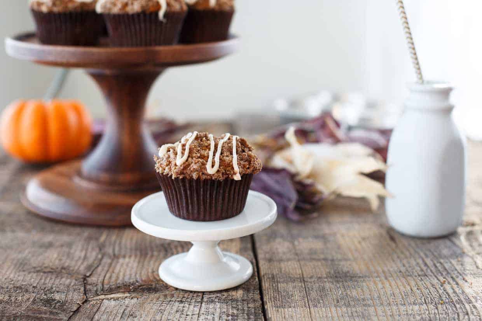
the white ceramic cake stand near 204,242 depth (inches)	27.1
the white ceramic cake stand near 204,242 → the brown paper muffin liner near 205,197 length (inches)	1.8
depth reading for the point at 224,216 (inches)	26.5
the muffin near 206,176 distance from lens (inches)	25.8
depth to the brown paper muffin liner near 205,197 (inches)	26.0
